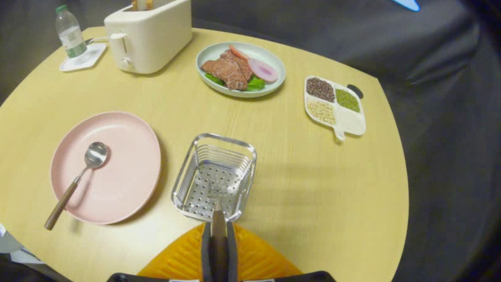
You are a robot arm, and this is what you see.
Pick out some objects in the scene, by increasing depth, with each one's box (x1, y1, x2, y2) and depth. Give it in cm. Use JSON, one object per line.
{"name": "pink plate", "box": [50, 112, 161, 224], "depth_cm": 27.8}
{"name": "spoon with wooden handle", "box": [44, 142, 108, 230], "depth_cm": 29.5}
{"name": "white divided tray", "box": [303, 75, 366, 141], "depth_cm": 37.2}
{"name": "brown meat", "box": [201, 58, 247, 90], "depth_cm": 38.0}
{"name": "white square coaster", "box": [60, 42, 107, 72], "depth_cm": 45.8}

